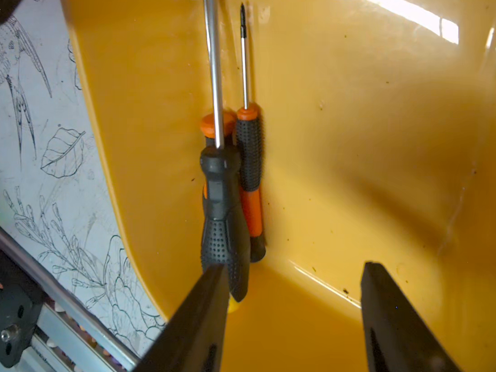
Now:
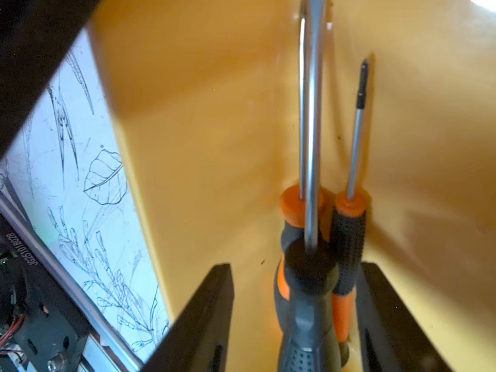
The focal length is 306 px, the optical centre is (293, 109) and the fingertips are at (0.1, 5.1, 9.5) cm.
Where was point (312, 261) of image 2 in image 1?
[220, 150]
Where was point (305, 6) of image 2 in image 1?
out of view
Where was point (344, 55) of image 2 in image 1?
[234, 8]
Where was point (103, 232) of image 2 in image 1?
[60, 203]
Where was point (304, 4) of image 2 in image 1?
out of view
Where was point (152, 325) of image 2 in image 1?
[105, 280]
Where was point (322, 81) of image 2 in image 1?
[219, 23]
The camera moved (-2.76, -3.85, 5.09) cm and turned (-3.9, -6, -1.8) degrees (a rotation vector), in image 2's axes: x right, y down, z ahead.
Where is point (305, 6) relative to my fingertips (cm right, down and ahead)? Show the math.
Same point in image 1: out of view, so can't triangulate
Depth by eye ≈ 10.3 cm
Right of the camera ≈ 0.4 cm
Down from the camera ≈ -3.2 cm
Offset = (right, down, depth) - fingertips = (0.4, -3.2, 10.3) - (0.1, 5.1, 9.5) = (0.3, -8.3, 0.8) cm
Would closing now pinch that exact spot? no
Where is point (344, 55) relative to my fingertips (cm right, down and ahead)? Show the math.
Same point in image 1: (234, 8)
Lens distortion: small
Without the rotation = (234, 8) rotated by (3.9, 6, 1.8) degrees = (269, -15)
Shift in x = 269 - 344 = -75 px
Pixels from centre = 269 - 293 = -24 px
Depth = (focal length * move right - pixels from centre * move ahead) / shift = (306 * (-2.76) - (-24) * 5.09) / (-75) = (-844.56 - (-122.16)) / (-75) = -722.4 / (-75) = 9.6 cm
Right of the camera = (x - centre x) * depth / focal length = (344 - 293) * 9.6 / 306 = 1.6 cm
Down from the camera = (y - centre y) * depth / focal length = (55 - 109) * 9.6 / 306 = -1.7 cm
Offset = (right, down, depth) - fingertips = (1.6, -1.7, 9.6) - (0.1, 5.1, 9.5) = (1.5, -6.8, 0.1) cm
Would closing now pinch that exact spot? no
